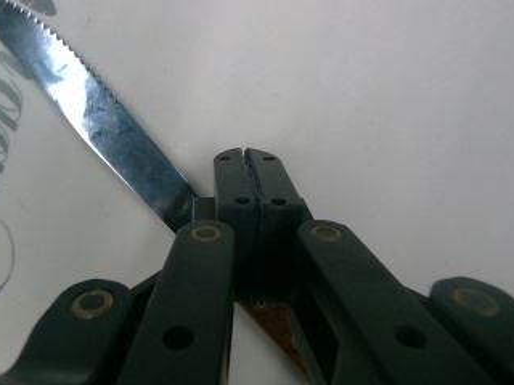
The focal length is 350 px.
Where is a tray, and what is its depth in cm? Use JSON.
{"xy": [400, 97], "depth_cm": 11.5}
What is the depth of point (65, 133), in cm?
10.7
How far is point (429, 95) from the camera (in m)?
0.12
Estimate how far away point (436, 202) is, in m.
0.12
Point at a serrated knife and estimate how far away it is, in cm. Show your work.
Location: (97, 121)
Edges: (69, 118), (106, 86)
Apparent size = √((106 − 69)² + (118 − 86)²) = 49 px
Real size ≈ 1.5 cm
Distance = focal length × real size / apparent size = 350 × 1.5 / 49 = 10.7 cm
